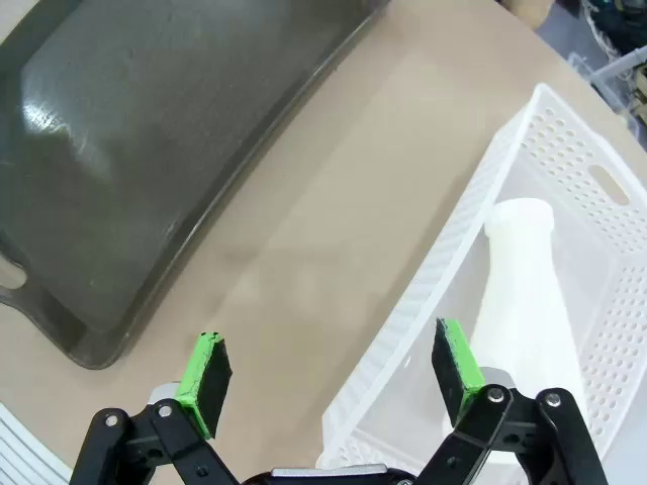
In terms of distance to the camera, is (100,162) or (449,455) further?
(100,162)

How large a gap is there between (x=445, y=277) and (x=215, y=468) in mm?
148

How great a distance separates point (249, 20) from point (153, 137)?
12.5 cm

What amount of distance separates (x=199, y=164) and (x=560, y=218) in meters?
0.303

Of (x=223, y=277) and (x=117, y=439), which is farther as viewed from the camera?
(x=223, y=277)

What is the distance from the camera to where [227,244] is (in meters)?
0.242

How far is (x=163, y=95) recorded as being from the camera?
9.46 inches

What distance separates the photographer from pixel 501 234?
23.2cm

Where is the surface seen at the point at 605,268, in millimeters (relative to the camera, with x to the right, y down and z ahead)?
(277, 16, 286)

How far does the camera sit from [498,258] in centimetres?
22.9

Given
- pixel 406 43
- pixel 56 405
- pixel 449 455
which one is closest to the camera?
pixel 449 455

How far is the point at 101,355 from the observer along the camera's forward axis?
0.205 m

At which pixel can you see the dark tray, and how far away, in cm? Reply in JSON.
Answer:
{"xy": [153, 151], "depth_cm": 23.6}

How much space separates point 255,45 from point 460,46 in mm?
184

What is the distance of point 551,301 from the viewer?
0.673ft

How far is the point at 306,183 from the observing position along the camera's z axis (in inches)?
9.97

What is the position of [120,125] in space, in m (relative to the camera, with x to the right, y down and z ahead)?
(-0.153, -0.094, 0.234)

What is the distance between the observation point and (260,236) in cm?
24.6
